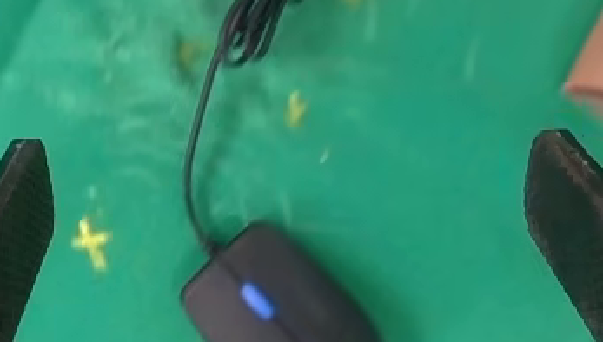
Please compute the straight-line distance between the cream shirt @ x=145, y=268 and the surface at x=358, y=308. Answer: The camera can't see the cream shirt from here.
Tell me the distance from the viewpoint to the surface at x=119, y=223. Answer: It's roughly 11.9 inches from the lens.
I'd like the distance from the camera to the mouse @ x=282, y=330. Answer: It's about 12.6 inches away.
